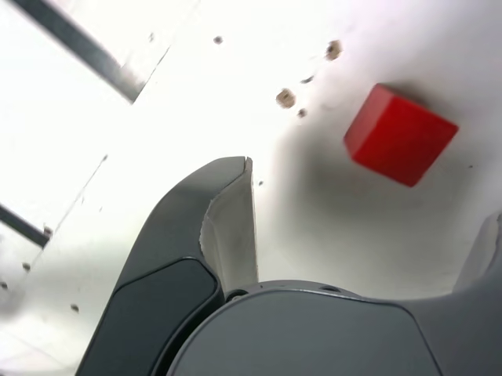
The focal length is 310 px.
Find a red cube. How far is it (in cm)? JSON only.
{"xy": [394, 137], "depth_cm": 16.1}
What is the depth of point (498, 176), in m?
0.203
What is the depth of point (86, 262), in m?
0.299
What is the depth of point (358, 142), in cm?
17.2
